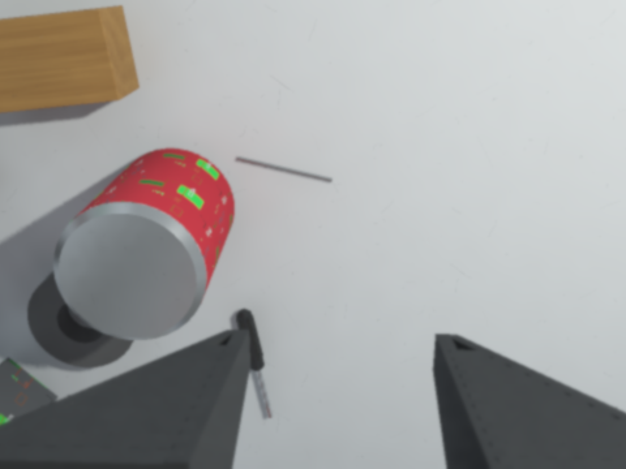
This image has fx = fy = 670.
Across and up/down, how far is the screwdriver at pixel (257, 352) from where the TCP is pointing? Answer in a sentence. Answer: You point straight at the screwdriver at pixel (257, 352) after moving 0.059 metres to the left and 0.181 metres down.
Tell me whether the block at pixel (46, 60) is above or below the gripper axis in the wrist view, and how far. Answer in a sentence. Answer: For the arm to point straight at the block at pixel (46, 60), its up/down shift in the gripper's own frame is 0.015 metres up.
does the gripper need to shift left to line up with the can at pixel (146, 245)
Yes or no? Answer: yes
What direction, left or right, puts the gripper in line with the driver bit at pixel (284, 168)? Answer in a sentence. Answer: Relative to the end effector, the driver bit at pixel (284, 168) falls on the left.
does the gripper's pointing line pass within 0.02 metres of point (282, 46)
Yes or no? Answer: no
